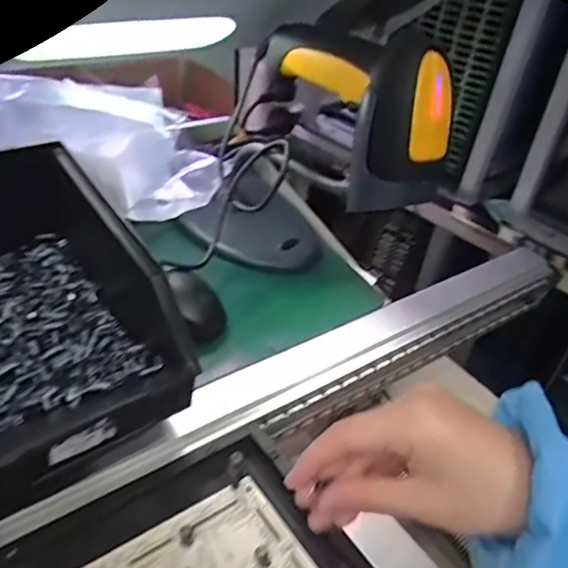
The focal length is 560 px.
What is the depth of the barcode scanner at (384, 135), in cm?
40.5
